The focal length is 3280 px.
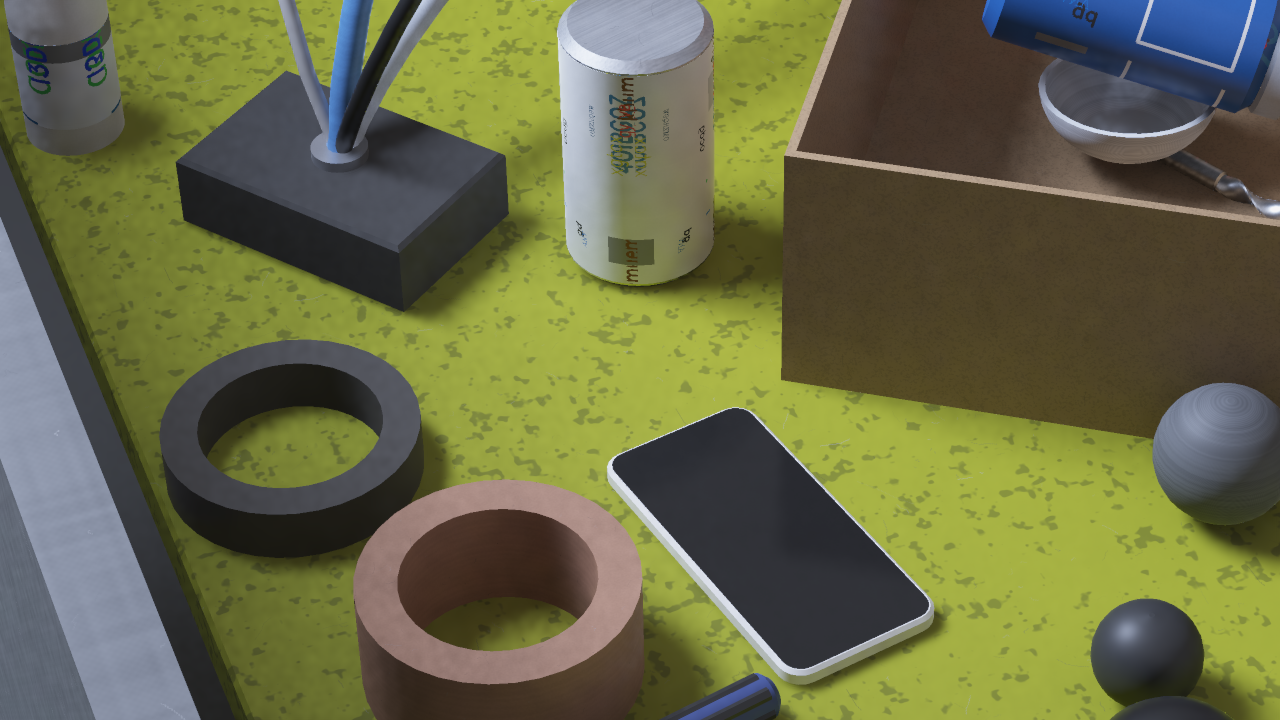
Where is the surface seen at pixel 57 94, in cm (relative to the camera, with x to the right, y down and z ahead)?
(-26.6, -12.1, 149.5)

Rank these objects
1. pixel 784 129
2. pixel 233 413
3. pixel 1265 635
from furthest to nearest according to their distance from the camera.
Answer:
pixel 784 129 → pixel 233 413 → pixel 1265 635

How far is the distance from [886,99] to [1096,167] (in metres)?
0.107

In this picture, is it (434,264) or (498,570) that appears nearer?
(498,570)

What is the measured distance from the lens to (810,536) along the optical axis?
1.307 metres

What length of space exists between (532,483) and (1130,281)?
0.253m

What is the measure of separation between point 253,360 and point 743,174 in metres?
0.260

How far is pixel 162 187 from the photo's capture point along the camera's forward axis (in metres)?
1.499

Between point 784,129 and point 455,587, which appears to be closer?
point 455,587

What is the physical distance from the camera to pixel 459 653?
1.207m

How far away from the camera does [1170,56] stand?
4.670 feet

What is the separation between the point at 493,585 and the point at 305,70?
10.78 inches

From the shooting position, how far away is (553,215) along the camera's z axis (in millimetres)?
1479

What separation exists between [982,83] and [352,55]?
1.014ft

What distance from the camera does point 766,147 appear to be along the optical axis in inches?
59.61

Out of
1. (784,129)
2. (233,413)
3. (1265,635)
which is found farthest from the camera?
(784,129)

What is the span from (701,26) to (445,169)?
0.142 meters

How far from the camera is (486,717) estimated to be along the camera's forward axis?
47.51 inches

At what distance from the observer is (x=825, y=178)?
1.315 meters

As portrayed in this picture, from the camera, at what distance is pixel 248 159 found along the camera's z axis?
1.453 m

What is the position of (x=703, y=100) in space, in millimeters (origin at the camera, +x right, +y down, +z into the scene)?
(27, -110, 1387)

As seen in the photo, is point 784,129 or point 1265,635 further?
point 784,129

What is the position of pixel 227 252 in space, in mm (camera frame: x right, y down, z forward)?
(-184, -48, 1463)
